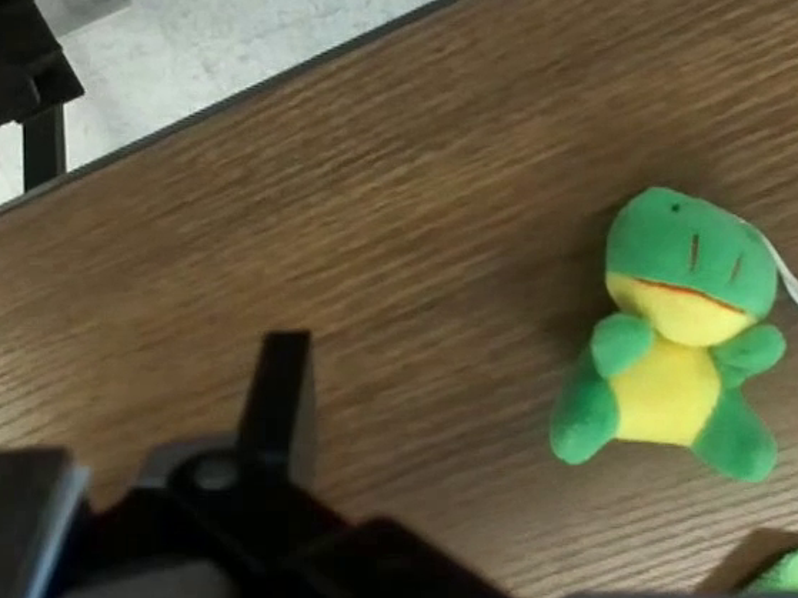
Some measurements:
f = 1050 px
<question>How far away does the green doll sit from the point where this was shot? Tell me briefly.</question>
<answer>The depth at the green doll is 23 cm.</answer>
<question>Verify: width of the yellow belly > 4 cm? Reply YES or NO.</question>
<answer>NO</answer>
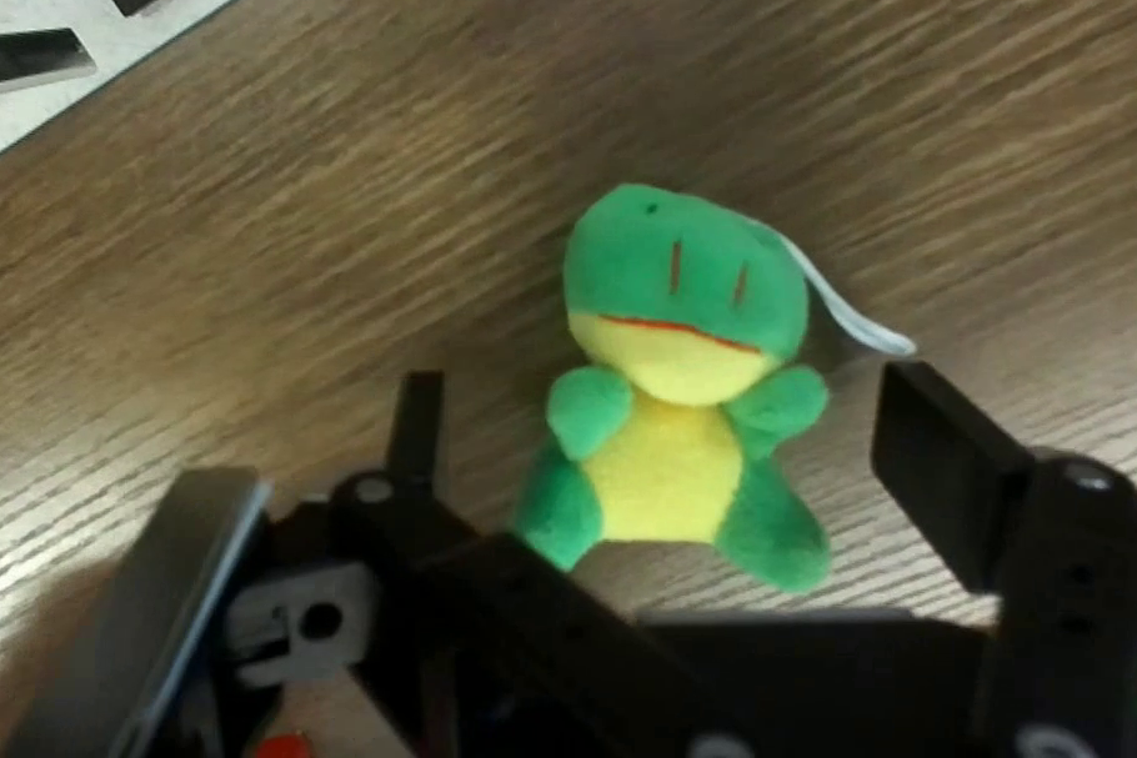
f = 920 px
<question>How far away does the yellow belly sit from the point where this was shot? Tell me briefly.</question>
<answer>The depth at the yellow belly is 15 cm.</answer>
